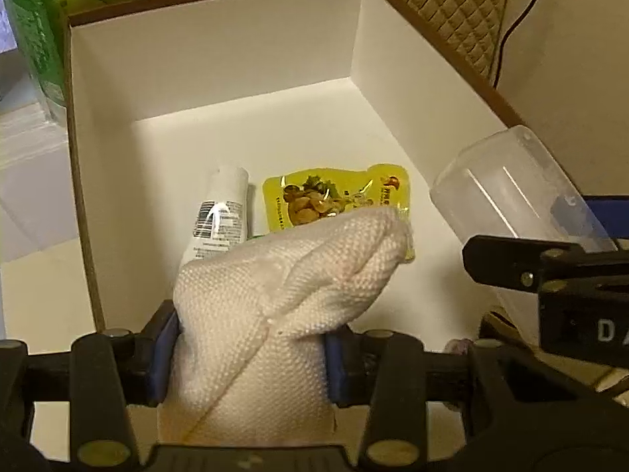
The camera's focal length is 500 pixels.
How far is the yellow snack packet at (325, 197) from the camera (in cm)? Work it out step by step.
Real size ≈ 10.8 cm
Edge pixels: (265, 200), (409, 194)
Apparent size = √((409 − 265)² + (200 − 194)²) = 144 px
Depth = focal length × real size ÷ apparent size = 500 × 10.8 ÷ 144 = 37.5 cm
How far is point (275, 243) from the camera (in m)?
0.129
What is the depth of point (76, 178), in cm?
23.2
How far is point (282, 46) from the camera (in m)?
0.407
